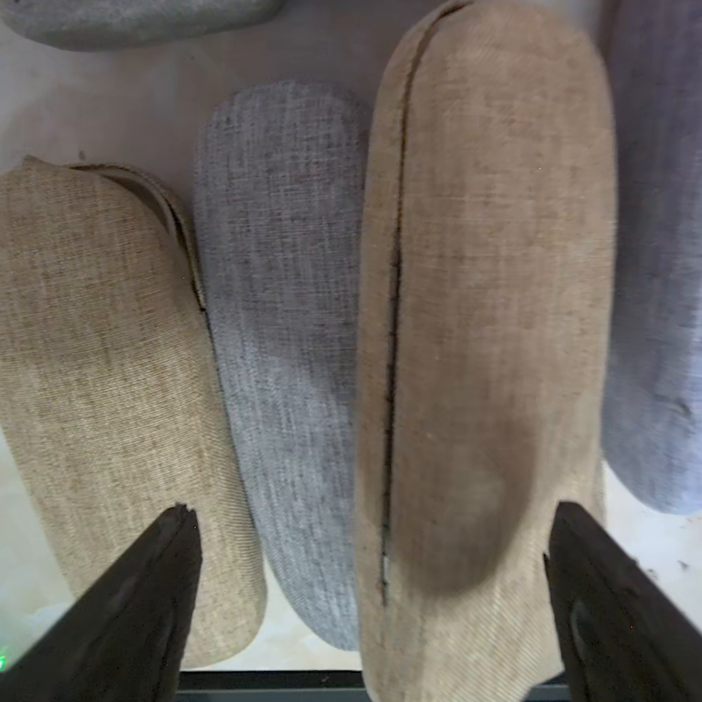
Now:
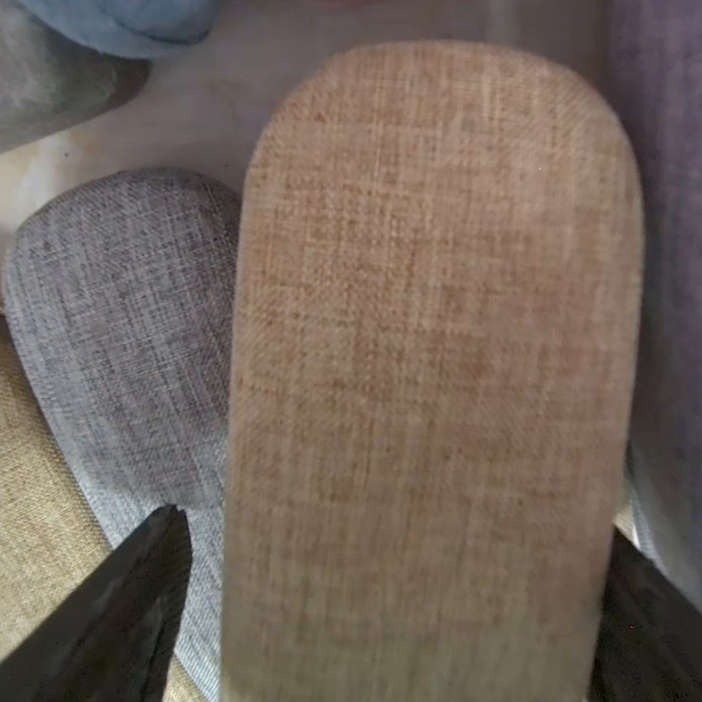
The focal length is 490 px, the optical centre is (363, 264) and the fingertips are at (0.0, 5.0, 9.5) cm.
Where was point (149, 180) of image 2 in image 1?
[310, 84]
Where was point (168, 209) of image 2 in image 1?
[318, 111]
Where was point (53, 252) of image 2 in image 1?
[231, 126]
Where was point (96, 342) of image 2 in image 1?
[243, 204]
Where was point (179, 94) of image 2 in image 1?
[302, 25]
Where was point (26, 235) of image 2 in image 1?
[217, 110]
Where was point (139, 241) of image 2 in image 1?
[290, 131]
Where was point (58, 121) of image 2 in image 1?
[241, 15]
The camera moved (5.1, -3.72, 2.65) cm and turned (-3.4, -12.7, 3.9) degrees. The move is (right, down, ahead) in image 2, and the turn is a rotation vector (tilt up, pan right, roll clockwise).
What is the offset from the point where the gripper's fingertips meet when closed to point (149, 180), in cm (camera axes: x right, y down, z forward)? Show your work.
Match in image 1: (310, 84)
Lens distortion: small
Without the rotation = (310, 84) rotated by (3.4, 12.7, -3.9) degrees = (406, 51)
Parallax in x = 406 - 149 = 257 px
Pixels from centre = 406 - 363 = 43 px
Depth = (focal length * move right - pixels from centre * move ahead) / parallax = (490 * 5.1 - 43 * 2.65) / 257 = (2499 - 113.95) / 257 = 2385.05 / 257 = 9.3 cm
Right of the camera = (x - centre x) * depth / focal length = (149 - 363) * 9.3 / 490 = -4.1 cm
Down from the camera = (y - centre y) * depth / focal length = (180 - 264) * 9.3 / 490 = -1.6 cm
Offset = (right, down, depth) - fingertips = (-4.1, -1.6, 9.3) - (0.0, 5.0, 9.5) = (-4.1, -6.6, -0.2) cm
Between the fingers? no
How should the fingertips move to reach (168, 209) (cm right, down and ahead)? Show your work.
Match in image 1: (318, 111)
Lens distortion: small
Without the rotation = (318, 111) rotated by (3.4, 12.7, -3.9) degrees = (416, 78)
Parallax in x = 416 - 168 = 248 px
Pixels from centre = 416 - 363 = 53 px
Depth = (focal length * move right - pixels from centre * move ahead) / parallax = (490 * 5.1 - 53 * 2.65) / 248 = (2499 - 140.45) / 248 = 2358.55 / 248 = 9.5 cm
Right of the camera = (x - centre x) * depth / focal length = (168 - 363) * 9.5 / 490 = -3.8 cm
Down from the camera = (y - centre y) * depth / focal length = (209 - 264) * 9.5 / 490 = -1.1 cm
Offset = (right, down, depth) - fingertips = (-3.8, -1.1, 9.5) - (0.0, 5.0, 9.5) = (-3.8, -6.1, 0.0) cm
Between the fingers? no
